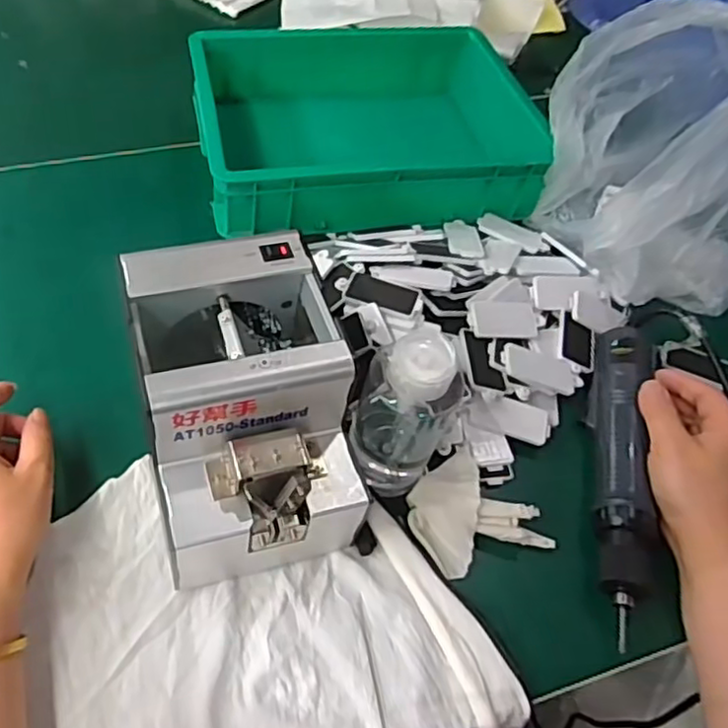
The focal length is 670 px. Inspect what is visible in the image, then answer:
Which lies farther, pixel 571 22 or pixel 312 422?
pixel 571 22

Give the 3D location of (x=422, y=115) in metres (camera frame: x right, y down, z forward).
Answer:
(0.063, -0.288, 0.782)

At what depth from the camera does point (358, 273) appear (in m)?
0.570

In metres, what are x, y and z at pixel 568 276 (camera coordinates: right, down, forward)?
(0.184, -0.082, 0.651)

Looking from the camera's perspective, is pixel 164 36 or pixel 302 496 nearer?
pixel 302 496

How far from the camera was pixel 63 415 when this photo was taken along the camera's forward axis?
1.645 ft

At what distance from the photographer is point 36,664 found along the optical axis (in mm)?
394

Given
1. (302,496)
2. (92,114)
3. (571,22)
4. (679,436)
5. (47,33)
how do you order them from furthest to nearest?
(571,22) → (47,33) → (92,114) → (679,436) → (302,496)

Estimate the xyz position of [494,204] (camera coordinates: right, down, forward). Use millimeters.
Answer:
(124, -158, 680)

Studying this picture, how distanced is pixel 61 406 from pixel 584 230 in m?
0.498

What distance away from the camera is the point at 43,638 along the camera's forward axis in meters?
0.402

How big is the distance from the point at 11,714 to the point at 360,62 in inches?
27.73

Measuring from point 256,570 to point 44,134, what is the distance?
53.2 centimetres

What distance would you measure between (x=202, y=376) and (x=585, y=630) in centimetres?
30.9

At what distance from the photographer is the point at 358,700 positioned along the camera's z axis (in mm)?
423

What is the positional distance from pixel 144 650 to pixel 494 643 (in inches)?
8.90

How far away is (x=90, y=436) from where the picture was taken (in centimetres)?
49.4

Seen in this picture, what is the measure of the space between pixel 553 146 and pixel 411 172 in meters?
0.132

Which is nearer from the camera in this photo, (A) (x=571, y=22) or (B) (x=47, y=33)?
(B) (x=47, y=33)

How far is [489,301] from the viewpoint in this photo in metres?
0.583

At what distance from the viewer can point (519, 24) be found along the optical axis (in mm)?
916

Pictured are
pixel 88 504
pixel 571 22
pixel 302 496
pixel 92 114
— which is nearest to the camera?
pixel 302 496

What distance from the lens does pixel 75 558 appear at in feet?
1.418
